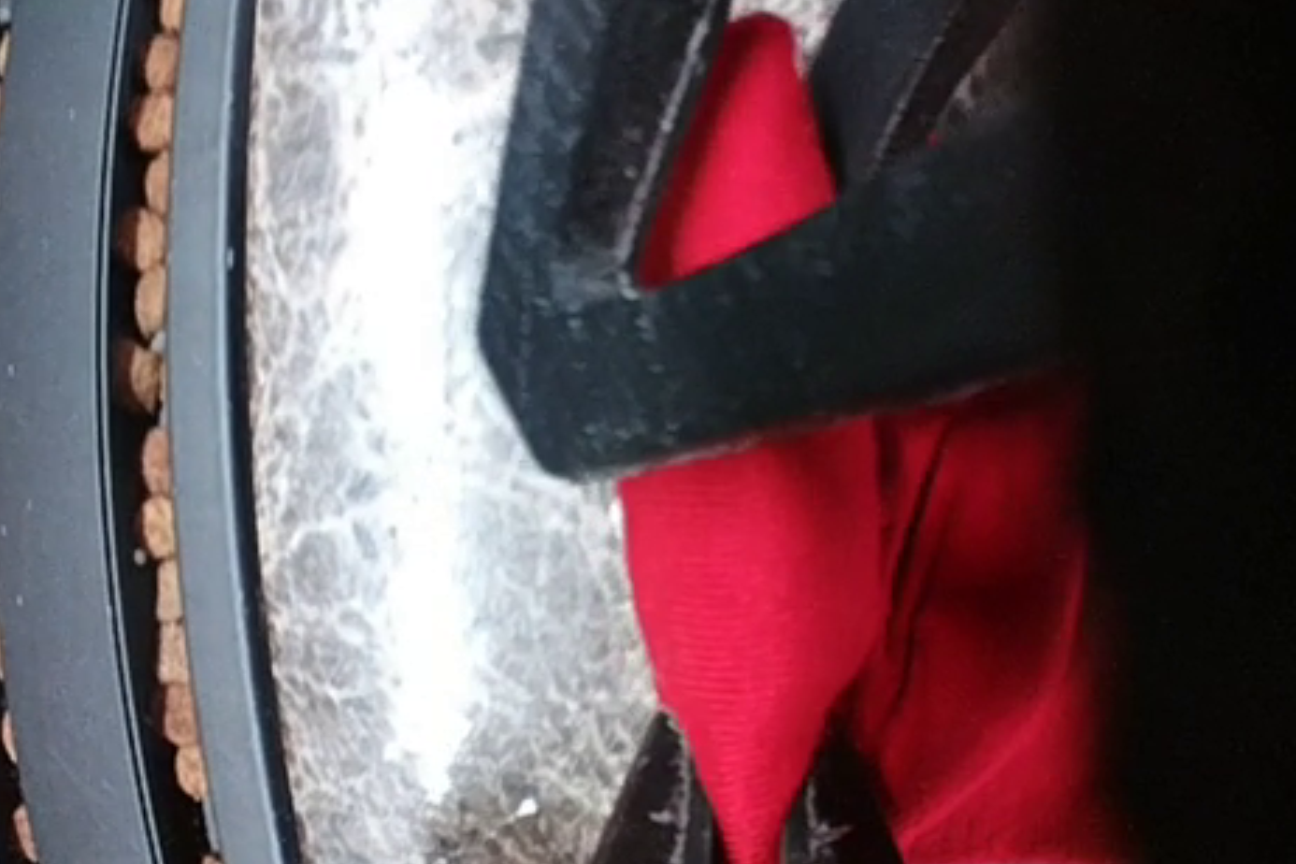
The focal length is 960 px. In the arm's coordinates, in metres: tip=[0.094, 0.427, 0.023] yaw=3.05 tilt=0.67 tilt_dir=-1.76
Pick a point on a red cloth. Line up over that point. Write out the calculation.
Red cloth: at (873, 573)
Where the gripper would land: (719, 671)
Error right in the image: about 0.012 m
Error up in the image: about 0.013 m
Image right, in the arm's axes = (cos(yaw), sin(yaw)) = (cos(3.05), sin(3.05)) = (-0.996, 0.091)
Image up, in the arm's axes = (-sin(yaw), cos(yaw)) = (-0.091, -0.996)
Move = error right * image right + error up * image up = 0.012 * (-0.996, 0.091) + 0.013 * (-0.091, -0.996) = (-0.013, -0.012) m
Goal = tip + move = (0.094, 0.427) + (-0.013, -0.012) = (0.081, 0.415) m
Length of the move = sqrt((-0.013)^2 + (-0.012)^2) = 0.018 m
Lined up before the move (within 0.02 m)? 0.018 < 0.02, so yes
